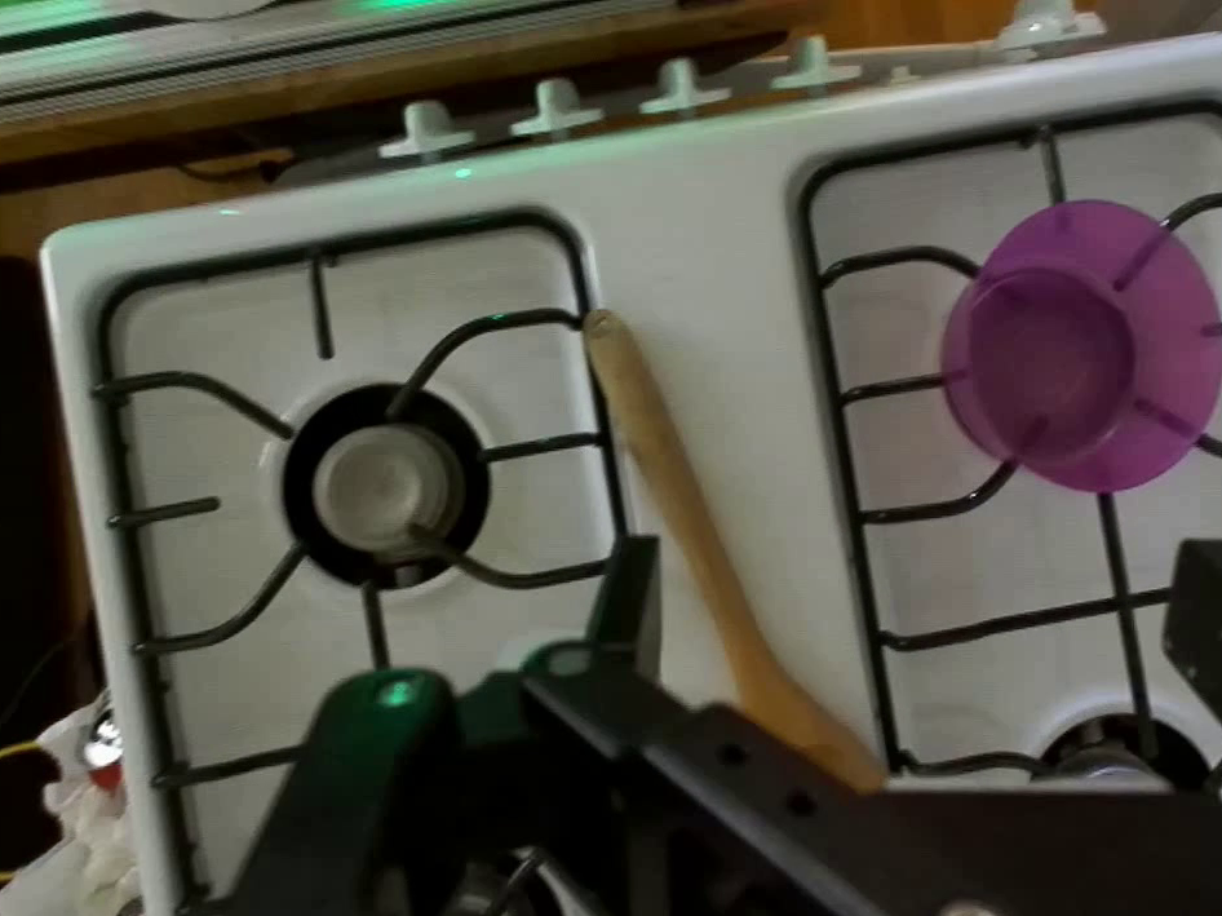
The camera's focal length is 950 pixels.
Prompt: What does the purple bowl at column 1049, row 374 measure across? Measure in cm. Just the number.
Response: 11.9

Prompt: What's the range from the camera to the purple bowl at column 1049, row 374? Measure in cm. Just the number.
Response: 44.5

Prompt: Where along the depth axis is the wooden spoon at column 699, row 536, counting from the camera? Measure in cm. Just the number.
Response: 43.6

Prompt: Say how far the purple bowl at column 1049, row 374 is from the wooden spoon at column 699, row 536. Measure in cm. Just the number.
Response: 18.1

